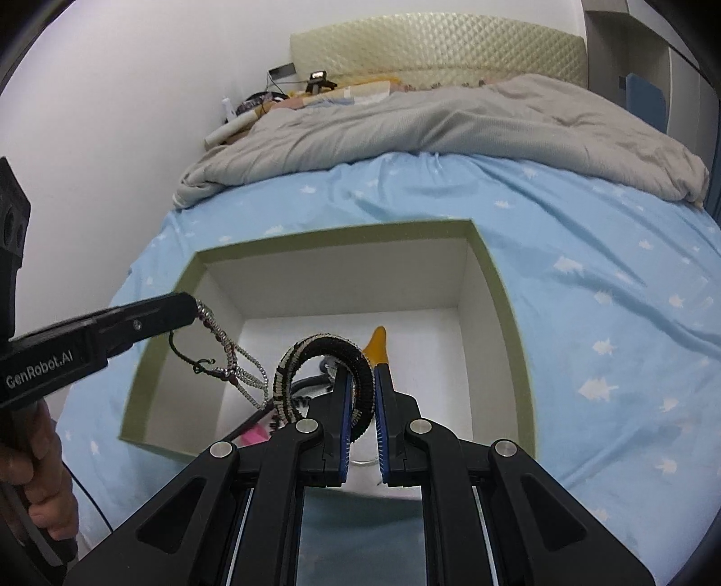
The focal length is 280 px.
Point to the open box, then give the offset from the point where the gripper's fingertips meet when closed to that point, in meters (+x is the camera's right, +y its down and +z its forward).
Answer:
[495, 279], offset (0.081, -0.049, 0.020)

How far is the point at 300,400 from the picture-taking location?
21.6 centimetres

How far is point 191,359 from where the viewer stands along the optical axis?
20.5cm

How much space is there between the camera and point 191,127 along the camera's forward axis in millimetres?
1010

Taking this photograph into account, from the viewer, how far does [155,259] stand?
1.526ft

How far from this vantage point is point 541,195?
0.347 metres

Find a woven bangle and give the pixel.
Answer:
(314, 351)

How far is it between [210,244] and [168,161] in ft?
3.080

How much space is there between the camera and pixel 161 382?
0.166m

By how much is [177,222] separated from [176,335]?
47.4 cm

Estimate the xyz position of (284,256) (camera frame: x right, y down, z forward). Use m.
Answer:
(-0.059, -0.036, 0.218)

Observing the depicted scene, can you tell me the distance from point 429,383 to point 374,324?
3.10 inches

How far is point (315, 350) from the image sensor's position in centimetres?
10.9

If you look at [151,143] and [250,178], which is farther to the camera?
[151,143]

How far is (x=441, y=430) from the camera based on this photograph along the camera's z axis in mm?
74

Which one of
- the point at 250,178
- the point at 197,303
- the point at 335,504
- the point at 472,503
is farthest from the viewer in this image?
the point at 250,178

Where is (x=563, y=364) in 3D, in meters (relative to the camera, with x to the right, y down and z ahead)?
(0.186, 0.058, 0.195)

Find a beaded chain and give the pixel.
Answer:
(234,360)

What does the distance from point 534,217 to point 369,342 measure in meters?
0.304

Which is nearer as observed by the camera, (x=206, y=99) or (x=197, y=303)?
(x=197, y=303)
